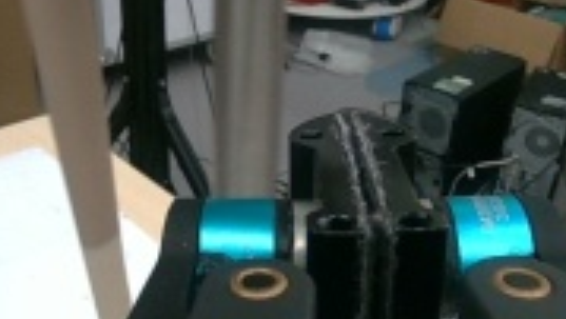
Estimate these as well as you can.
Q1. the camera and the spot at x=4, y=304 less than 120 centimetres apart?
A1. yes

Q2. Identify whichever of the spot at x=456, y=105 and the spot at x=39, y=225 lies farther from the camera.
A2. spot at x=456, y=105

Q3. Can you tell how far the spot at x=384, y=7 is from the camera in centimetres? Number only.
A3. 298

